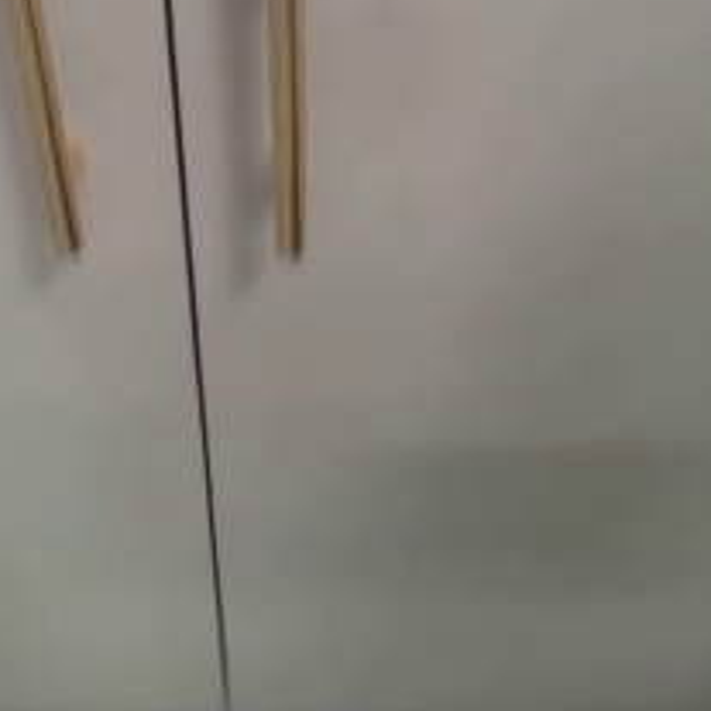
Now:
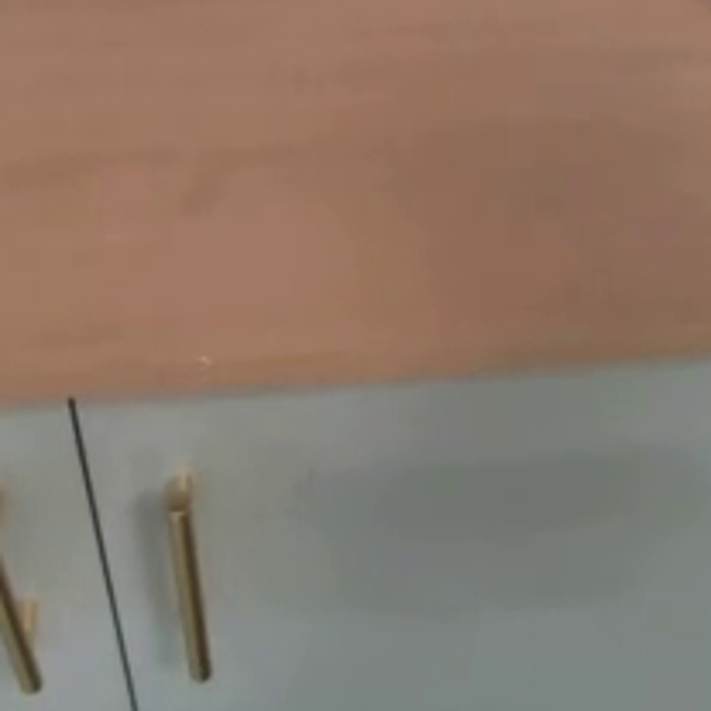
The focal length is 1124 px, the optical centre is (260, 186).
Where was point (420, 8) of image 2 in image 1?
out of view
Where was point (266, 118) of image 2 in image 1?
out of view
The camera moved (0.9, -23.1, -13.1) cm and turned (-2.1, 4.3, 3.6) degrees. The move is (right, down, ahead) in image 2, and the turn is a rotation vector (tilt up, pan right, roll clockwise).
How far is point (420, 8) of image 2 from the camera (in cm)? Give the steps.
In image 1: out of view, so can't triangulate
Depth ≈ 58.5 cm
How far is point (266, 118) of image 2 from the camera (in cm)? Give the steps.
In image 1: out of view, so can't triangulate
Depth ≈ 51.4 cm
